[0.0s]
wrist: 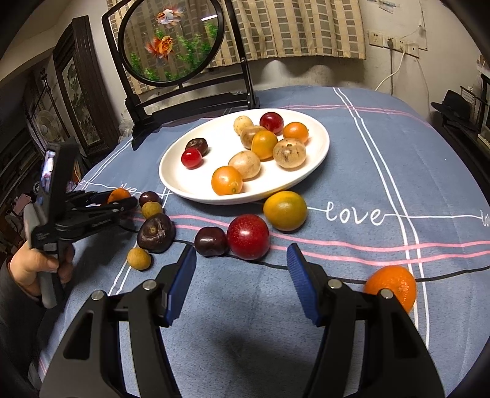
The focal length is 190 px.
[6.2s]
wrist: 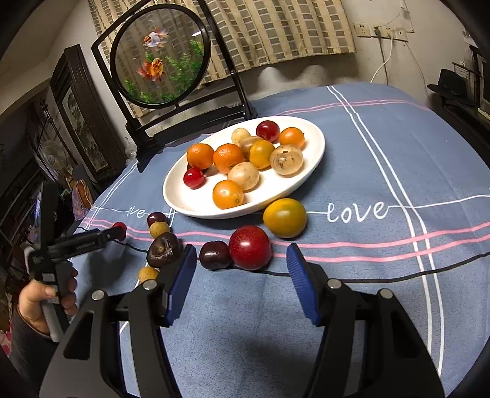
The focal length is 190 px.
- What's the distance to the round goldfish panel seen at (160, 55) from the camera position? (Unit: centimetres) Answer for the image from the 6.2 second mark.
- 32.6 centimetres.
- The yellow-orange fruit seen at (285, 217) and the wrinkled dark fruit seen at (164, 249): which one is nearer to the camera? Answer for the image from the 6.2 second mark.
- The yellow-orange fruit.
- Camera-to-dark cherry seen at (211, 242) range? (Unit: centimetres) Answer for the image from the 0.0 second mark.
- 16.8 centimetres.
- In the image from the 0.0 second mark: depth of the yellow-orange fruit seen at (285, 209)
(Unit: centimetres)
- 16.5 centimetres.
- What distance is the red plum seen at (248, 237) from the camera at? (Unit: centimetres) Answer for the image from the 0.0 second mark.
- 15.0 centimetres.
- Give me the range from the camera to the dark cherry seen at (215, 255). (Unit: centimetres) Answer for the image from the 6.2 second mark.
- 17.1 centimetres.
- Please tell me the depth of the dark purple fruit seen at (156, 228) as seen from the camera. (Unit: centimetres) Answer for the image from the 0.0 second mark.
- 19.4 centimetres.
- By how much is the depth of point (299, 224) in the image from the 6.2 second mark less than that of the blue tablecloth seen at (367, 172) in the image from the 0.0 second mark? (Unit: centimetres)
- 3.6 centimetres.
